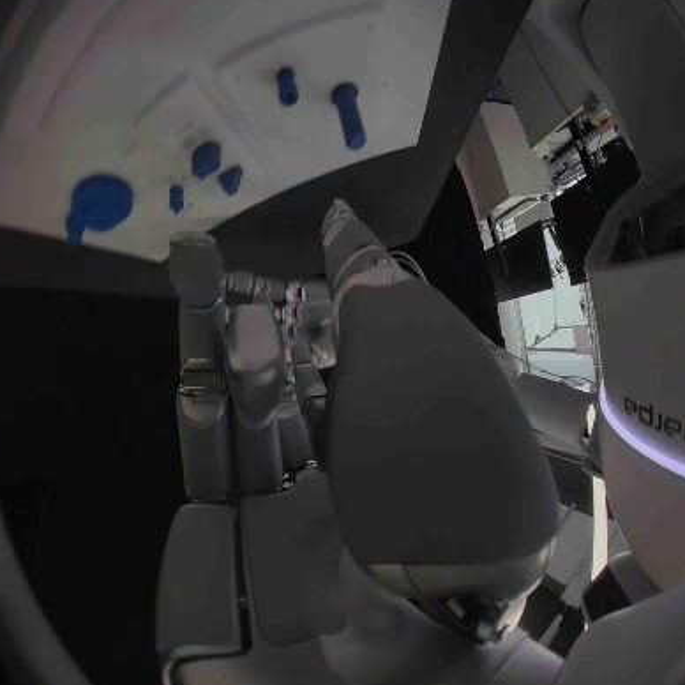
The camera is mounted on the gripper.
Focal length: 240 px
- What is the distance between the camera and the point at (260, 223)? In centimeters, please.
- 31.0 cm
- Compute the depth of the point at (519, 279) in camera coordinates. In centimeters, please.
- 128.5 cm
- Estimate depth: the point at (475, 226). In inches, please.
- 50.8 in
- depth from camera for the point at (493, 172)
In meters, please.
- 1.118 m
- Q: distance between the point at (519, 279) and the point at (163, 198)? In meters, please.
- 1.763 m
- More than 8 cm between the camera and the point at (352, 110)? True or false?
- True
